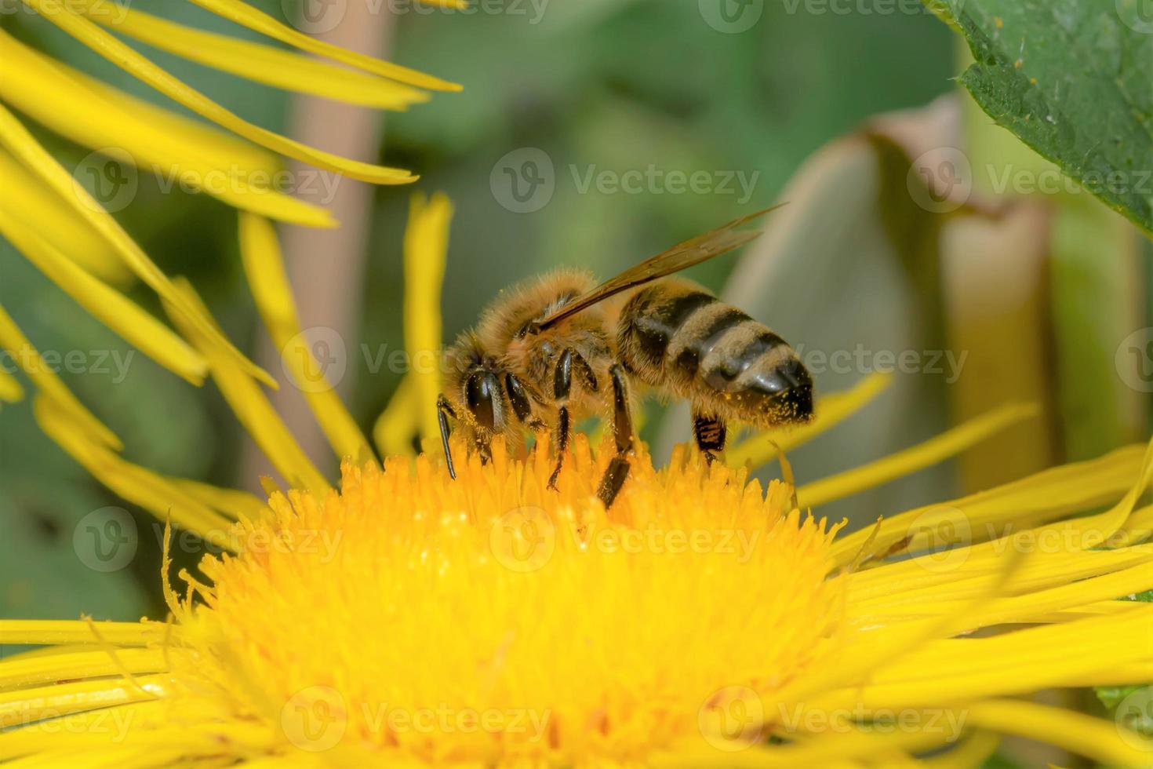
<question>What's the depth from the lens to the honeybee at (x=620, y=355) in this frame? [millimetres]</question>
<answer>77 mm</answer>
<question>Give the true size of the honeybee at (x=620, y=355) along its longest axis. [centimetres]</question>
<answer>1.2 cm</answer>
